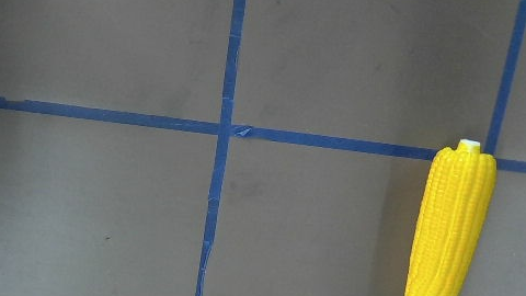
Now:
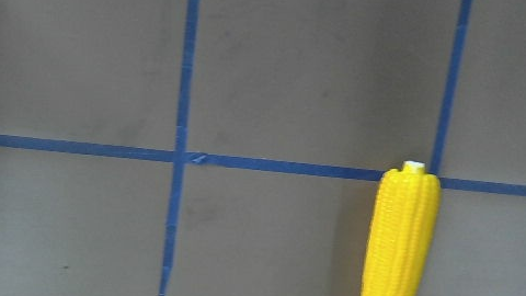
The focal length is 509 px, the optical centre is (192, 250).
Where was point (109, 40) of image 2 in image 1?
[157, 6]
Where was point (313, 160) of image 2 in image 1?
[363, 135]
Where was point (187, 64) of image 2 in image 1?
[236, 32]
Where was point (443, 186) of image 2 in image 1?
[498, 167]
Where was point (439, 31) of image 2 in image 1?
[506, 0]
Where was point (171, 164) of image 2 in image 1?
[215, 137]
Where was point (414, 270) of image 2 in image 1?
[466, 253]
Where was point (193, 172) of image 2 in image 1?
[238, 145]
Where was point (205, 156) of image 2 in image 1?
[250, 129]
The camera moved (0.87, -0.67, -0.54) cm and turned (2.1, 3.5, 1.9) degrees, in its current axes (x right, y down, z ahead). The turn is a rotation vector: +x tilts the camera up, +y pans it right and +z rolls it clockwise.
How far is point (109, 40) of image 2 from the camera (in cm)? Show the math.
Same point in image 1: (157, 6)
Lens distortion: small
Without the rotation = (157, 6) rotated by (-2.1, -3.5, -1.9) degrees = (119, 29)
Parallax in y = 29 − 40 = -11 px
Pixels from centre = 29 − 250 = -221 px
Depth = (focal length × move down − pixels from centre × move ahead) ÷ parallax = (509 × (-0.67) − (-221) × (-0.54)) ÷ (-11) = (-341.03 − 119.34) ÷ (-11) = -460.37 ÷ (-11) = 41.9 cm
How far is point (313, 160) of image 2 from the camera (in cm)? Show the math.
Same point in image 1: (363, 135)
Lens distortion: small
Without the rotation = (363, 135) rotated by (-2.1, -3.5, -1.9) degrees = (324, 151)
Parallax in x = 324 − 313 = 11 px
Pixels from centre = 324 − 192 = 132 px
Depth = (focal length × move right − pixels from centre × move ahead) ÷ parallax = (509 × 0.87 − 132 × (-0.54)) ÷ 11 = (442.83 − (-71.28)) ÷ 11 = 514.11 ÷ 11 = 46.7 cm
